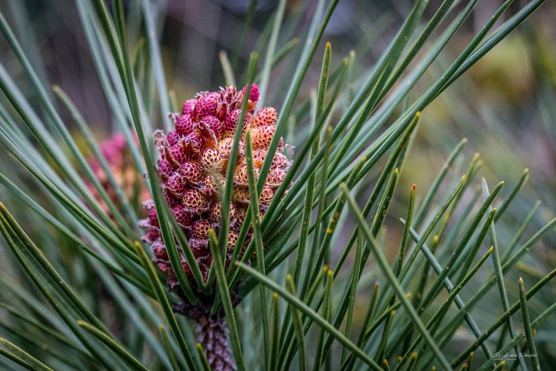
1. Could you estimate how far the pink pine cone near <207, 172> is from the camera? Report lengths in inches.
6.1in.
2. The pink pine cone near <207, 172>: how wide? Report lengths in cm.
2.8cm.
